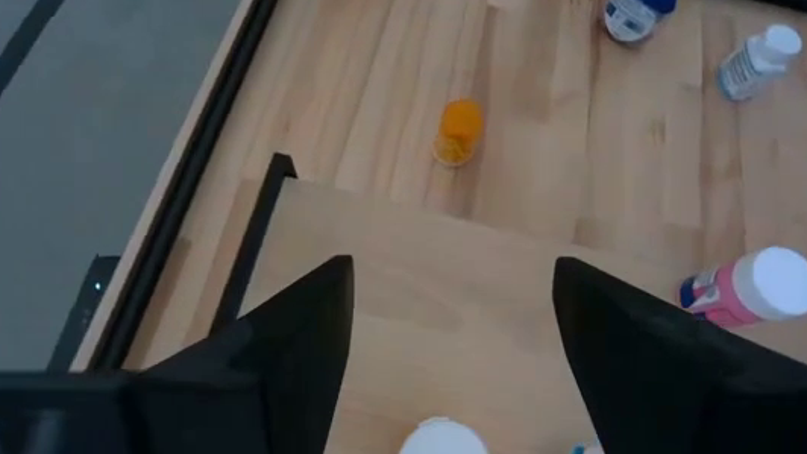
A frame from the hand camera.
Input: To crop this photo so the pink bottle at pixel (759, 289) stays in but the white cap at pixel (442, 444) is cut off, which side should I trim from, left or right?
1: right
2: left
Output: 2: left
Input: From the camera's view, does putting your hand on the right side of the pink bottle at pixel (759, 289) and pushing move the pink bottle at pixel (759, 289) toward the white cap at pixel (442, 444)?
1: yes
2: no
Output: 1: yes
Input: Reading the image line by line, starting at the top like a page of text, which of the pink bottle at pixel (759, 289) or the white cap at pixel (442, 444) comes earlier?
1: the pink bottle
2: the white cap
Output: 1: the pink bottle
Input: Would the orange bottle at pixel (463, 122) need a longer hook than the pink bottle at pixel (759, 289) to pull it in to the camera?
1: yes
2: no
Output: 1: yes
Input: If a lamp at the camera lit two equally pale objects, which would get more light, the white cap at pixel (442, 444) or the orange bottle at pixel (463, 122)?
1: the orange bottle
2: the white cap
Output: 2: the white cap
